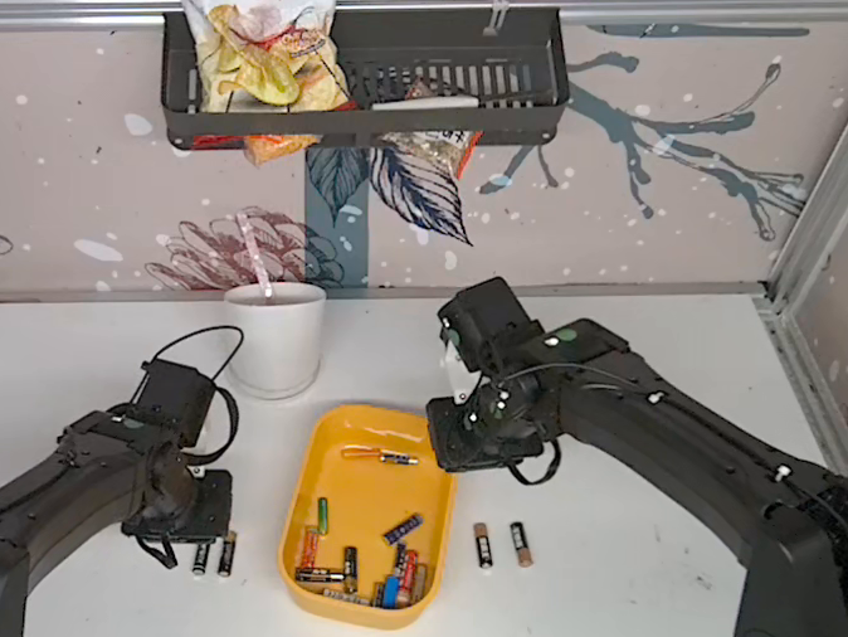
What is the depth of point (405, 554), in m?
0.97
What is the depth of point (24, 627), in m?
0.52
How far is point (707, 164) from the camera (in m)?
1.16
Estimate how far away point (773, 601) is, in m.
0.51
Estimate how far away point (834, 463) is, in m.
1.08
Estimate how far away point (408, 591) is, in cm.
94.7
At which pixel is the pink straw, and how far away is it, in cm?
(258, 266), 110.0 cm
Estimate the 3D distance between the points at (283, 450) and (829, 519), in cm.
63.2
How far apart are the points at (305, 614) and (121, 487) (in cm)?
35.8
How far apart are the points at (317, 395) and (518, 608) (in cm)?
34.8
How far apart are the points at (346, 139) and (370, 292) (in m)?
0.38
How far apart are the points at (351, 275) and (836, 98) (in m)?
0.63
